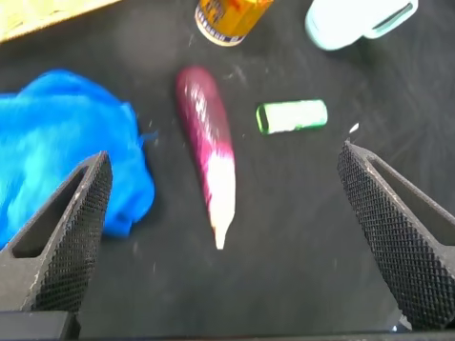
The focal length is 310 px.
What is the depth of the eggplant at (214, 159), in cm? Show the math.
Real size ≈ 15.0 cm
Edges: (189, 68), (232, 220)
Size in the image = sqrt((232 - 189)^2 + (220 - 68)^2) = 158 px
Depth = focal length * real size / size in the image = 310 * 15.0 / 158 = 29.4 cm
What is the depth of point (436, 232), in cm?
8.2
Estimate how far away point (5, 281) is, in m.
0.068
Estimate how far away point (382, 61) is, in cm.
44.7
